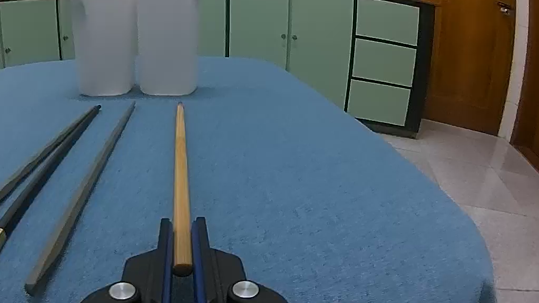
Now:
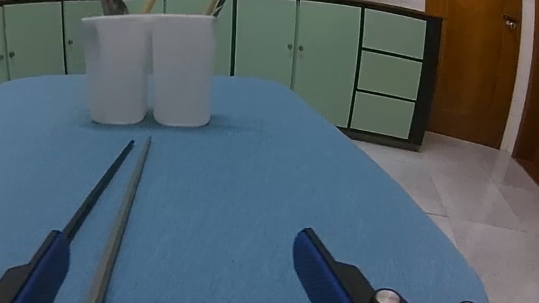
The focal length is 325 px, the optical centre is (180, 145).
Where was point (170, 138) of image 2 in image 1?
[155, 103]
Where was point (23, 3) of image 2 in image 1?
[18, 0]
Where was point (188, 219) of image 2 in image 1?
[165, 163]
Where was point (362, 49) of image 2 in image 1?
[355, 37]
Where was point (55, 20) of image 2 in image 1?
[49, 16]
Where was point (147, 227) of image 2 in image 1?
[124, 171]
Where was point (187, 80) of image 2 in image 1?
[171, 49]
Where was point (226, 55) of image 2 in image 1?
[221, 46]
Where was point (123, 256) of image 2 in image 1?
[98, 194]
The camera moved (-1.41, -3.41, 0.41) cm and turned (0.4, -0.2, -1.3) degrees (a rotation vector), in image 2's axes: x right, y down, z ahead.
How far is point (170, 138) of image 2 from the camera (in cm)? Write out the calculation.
Match in image 1: (155, 103)
Lens distortion: small
With the camera's turn undone = (155, 103) rotated by (-0.4, 0.2, 1.3) degrees = (157, 105)
Shift in y = 105 - 138 = -33 px
Pixels from centre = 105 - 145 = -40 px
Depth = (focal length · move down - pixels from centre · move ahead) / shift = (325 · (-3.41) - (-40) · 0.41) / (-33) = (-1108.25 - (-16.4)) / (-33) = -1091.85 / (-33) = 33.1 cm
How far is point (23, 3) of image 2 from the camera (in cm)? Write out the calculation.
Match in image 1: (18, 0)
Lens distortion: too large to triangulate
Depth ≈ 148.9 cm
